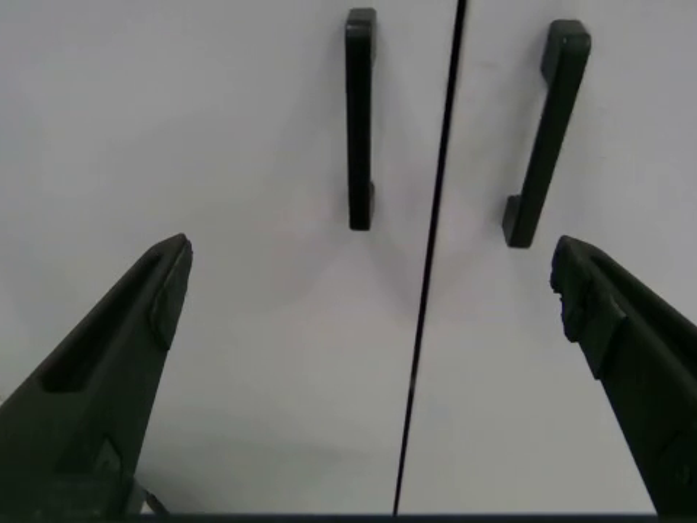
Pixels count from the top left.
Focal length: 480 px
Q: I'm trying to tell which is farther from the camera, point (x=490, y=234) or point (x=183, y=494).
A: point (x=183, y=494)
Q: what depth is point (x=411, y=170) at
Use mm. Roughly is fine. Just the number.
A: 232
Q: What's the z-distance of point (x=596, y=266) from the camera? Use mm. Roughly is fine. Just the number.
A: 110
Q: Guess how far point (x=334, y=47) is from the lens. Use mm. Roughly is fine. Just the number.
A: 201
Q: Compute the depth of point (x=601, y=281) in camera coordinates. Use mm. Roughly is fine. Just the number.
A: 104
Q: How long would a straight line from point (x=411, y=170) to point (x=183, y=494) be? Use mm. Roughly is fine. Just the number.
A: 453
